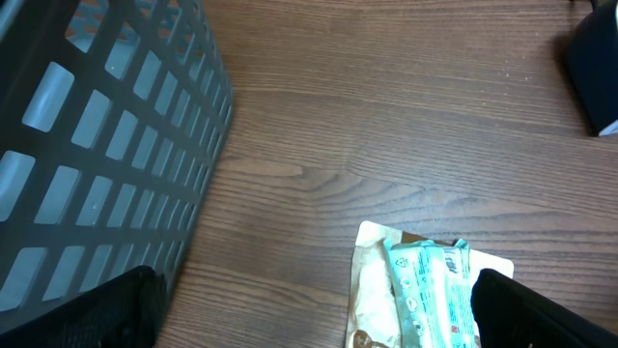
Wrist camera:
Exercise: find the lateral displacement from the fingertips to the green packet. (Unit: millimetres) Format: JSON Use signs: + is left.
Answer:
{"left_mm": -109}
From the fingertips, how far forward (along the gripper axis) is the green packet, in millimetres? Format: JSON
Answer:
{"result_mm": 148}
